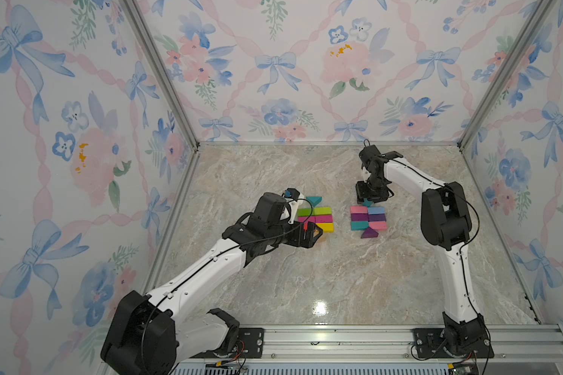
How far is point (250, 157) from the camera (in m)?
1.185
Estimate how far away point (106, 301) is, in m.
0.739
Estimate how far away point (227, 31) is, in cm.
90.1
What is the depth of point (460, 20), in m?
0.877
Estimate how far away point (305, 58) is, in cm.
96.9
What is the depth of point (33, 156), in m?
0.536
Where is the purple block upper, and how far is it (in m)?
(355, 217), 0.998 m
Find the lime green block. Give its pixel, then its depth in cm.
(319, 211), 101.5 cm
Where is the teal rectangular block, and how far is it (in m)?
(355, 225), 0.986 m
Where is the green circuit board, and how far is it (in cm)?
(466, 371), 74.4 cm
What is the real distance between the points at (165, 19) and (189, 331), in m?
0.868
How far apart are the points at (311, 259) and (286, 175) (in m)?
0.360
